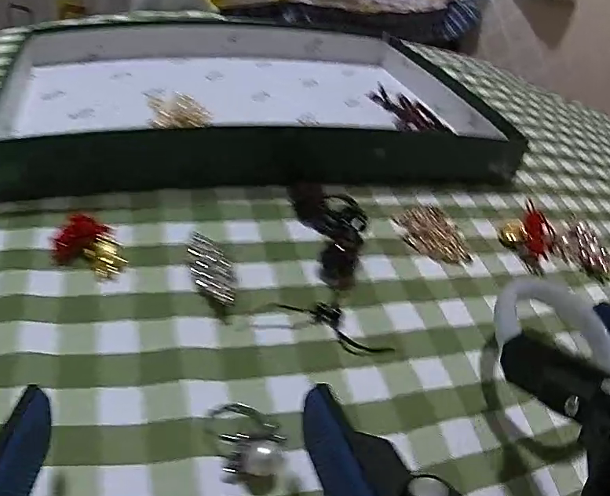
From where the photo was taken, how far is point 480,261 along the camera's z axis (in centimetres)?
24.3

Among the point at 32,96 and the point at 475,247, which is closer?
the point at 475,247

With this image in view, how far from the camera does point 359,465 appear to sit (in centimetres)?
8.7

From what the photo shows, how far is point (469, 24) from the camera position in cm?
148.2

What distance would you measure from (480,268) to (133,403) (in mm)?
180

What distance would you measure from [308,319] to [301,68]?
286 mm

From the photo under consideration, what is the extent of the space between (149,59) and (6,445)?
1.192 ft

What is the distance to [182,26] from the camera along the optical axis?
14.55 inches

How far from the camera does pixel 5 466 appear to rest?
0.070 meters

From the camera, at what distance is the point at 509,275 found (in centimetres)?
24.0

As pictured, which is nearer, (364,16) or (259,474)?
(259,474)

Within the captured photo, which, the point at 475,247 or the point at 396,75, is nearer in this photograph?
the point at 475,247

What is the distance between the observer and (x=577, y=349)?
21.0 cm

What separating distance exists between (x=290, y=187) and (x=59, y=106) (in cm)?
16.8

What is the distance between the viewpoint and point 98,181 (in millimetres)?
215

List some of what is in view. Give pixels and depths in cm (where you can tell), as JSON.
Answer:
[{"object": "pearl ring", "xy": [252, 446]}, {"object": "green tray", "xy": [248, 158], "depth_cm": 23.6}, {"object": "bangle", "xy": [548, 290]}]

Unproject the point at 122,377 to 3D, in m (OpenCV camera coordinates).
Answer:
(-0.059, 0.043, 0.148)

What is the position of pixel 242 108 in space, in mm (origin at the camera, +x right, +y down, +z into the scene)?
(-39, -95, 319)
